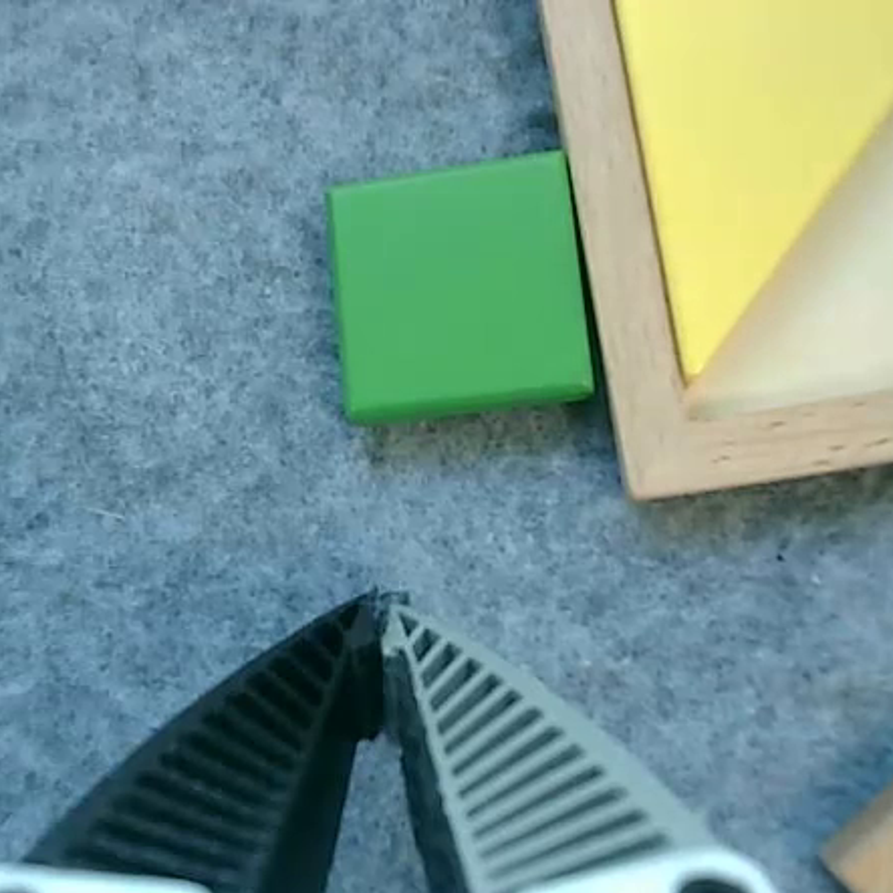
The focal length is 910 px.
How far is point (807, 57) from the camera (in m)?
0.12
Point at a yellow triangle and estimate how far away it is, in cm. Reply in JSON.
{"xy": [762, 95], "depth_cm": 12.1}
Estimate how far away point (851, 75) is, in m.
0.12
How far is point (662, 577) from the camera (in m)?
0.13
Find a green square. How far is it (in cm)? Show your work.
Position in the image: (458, 263)
Endpoints: (337, 303), (579, 274)
Size in the image = sqrt((579 - 337)^2 + (303 - 274)^2) = 244 px
True size: about 3.3 cm
Depth = focal length * true size / size in the image = 910 * 3.3 / 244 = 12.3 cm
